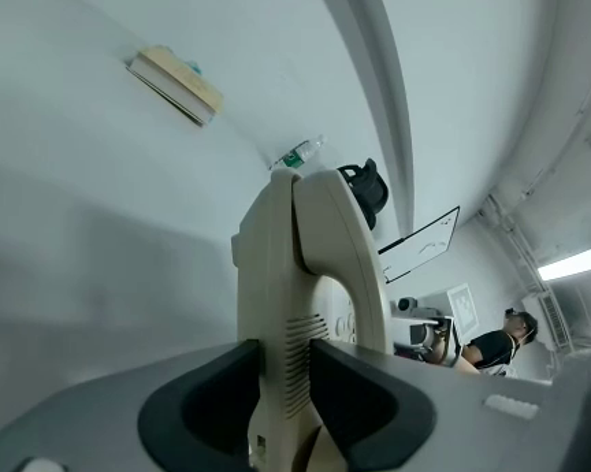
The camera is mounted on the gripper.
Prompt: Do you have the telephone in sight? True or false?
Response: true

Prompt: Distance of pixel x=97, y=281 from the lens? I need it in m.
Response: about 0.125m

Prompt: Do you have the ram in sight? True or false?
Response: false

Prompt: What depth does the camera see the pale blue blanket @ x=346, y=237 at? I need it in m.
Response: The camera can't see the pale blue blanket from here.

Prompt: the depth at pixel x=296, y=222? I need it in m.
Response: about 0.109m

